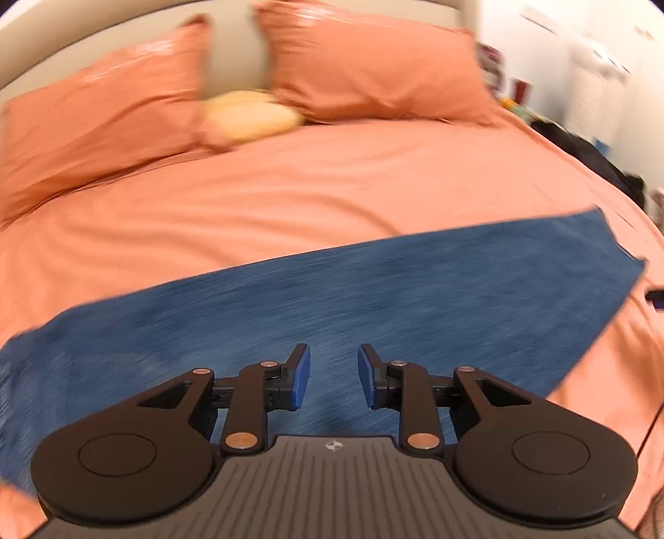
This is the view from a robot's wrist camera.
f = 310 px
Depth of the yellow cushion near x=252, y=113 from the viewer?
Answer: Its depth is about 24.2 inches.
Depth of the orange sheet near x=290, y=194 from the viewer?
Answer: Its depth is about 17.2 inches.
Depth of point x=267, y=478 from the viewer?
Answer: Its depth is about 1.9 inches.
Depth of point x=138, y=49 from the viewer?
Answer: Its depth is about 18.0 inches.
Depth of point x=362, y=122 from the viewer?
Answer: Its depth is about 26.4 inches.
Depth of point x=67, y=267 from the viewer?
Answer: Its depth is about 13.3 inches.
